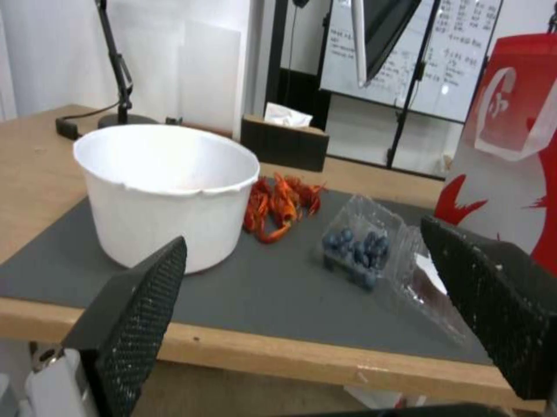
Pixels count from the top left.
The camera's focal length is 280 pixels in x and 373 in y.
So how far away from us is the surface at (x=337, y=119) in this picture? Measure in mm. Roughly 2790 mm.
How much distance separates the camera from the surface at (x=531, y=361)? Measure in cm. 6.8 cm from the camera.
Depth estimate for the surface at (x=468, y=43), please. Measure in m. The camera is 2.347 m from the surface at (x=468, y=43).
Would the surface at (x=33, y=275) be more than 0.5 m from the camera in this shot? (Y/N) N
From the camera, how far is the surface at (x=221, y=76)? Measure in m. Looks like 0.784 m.
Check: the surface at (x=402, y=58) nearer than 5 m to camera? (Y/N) Y
